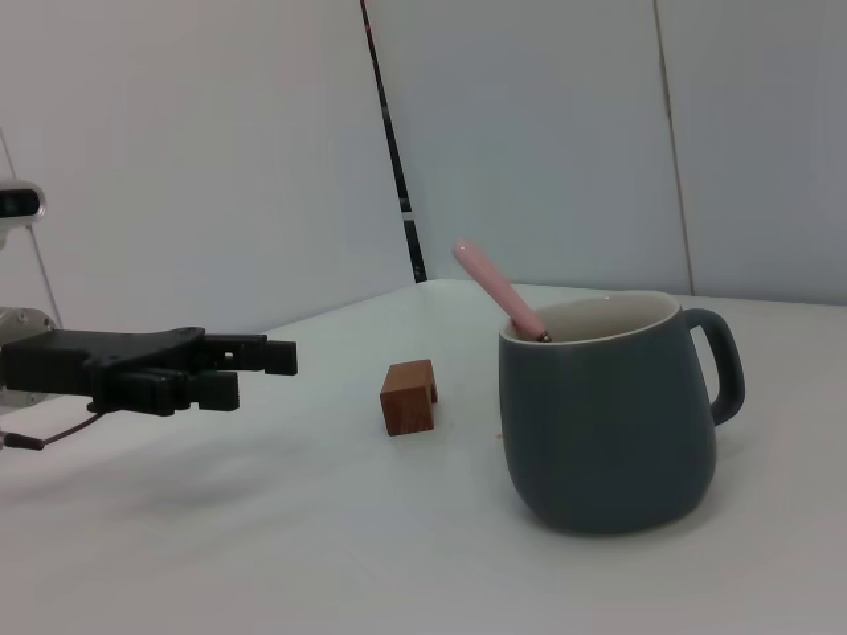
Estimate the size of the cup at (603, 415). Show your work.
True size ≈ 12.1 cm
Edge pixels: (502, 430), (745, 396)
Size in the image = √((745 - 502)² + (430 - 396)²) = 245 px
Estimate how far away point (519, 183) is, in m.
0.838
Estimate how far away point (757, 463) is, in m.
0.388
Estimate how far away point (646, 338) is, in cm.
31.7
